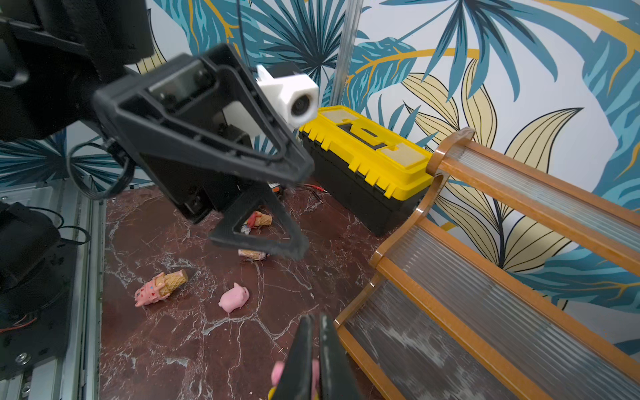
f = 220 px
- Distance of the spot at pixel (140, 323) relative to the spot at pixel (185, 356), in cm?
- 9.0 cm
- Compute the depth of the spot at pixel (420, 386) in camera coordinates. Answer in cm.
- 33.9 cm
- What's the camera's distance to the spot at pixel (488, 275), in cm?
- 31.7 cm
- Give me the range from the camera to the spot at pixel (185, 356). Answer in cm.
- 32.1 cm
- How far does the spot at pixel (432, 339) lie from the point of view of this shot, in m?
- 0.392 m
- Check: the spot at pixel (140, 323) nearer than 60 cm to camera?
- yes
